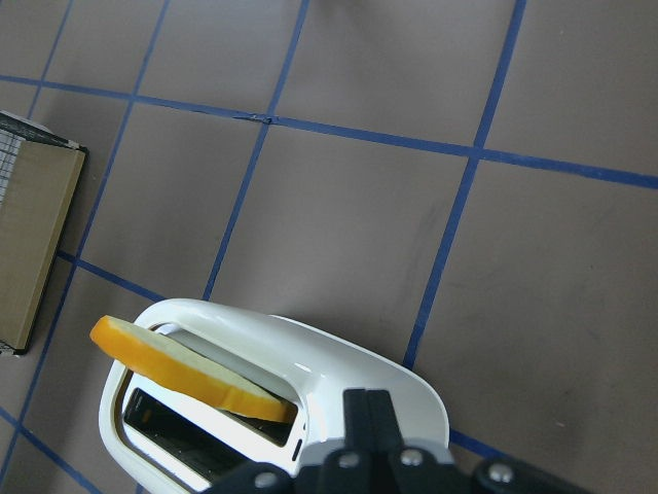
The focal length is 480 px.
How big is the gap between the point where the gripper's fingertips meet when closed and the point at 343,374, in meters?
0.124

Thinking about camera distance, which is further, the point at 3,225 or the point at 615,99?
the point at 3,225

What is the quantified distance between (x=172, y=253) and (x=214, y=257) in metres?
0.067

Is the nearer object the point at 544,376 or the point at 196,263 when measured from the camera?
the point at 544,376

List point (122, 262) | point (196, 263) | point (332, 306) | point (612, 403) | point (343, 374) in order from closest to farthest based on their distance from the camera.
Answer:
point (343, 374) → point (612, 403) → point (332, 306) → point (196, 263) → point (122, 262)

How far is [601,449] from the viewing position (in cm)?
34.8

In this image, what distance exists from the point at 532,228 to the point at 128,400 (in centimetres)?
34.4

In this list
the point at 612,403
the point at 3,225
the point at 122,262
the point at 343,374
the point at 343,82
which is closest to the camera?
the point at 343,374

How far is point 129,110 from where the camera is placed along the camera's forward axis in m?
0.671

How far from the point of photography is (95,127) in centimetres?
69.9

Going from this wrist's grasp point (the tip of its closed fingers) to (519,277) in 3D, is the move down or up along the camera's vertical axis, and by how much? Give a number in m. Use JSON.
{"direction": "up", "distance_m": 0.033}

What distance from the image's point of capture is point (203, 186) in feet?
1.897

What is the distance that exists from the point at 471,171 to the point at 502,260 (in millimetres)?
86

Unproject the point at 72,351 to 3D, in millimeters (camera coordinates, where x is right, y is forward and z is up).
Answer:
(-342, 631, -138)

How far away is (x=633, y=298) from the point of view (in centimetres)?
35.7

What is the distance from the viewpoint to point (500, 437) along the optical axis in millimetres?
380

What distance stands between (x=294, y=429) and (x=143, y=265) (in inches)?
15.37

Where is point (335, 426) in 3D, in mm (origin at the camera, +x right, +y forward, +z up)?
(3, 270, -101)

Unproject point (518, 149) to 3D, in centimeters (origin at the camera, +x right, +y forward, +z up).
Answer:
(16.3, 41.7, 8.5)

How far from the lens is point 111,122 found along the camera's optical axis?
2.241 feet

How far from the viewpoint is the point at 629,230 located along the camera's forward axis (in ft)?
1.204

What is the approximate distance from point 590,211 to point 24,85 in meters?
0.885

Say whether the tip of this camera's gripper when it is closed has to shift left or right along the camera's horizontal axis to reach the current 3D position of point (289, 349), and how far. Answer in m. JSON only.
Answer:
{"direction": "left", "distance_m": 0.038}

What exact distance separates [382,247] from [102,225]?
0.409 metres

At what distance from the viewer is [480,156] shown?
431 millimetres

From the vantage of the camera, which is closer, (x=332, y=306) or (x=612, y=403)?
(x=612, y=403)

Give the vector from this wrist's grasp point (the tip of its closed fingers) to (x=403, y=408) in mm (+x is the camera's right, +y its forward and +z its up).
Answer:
(38, 166, -52)
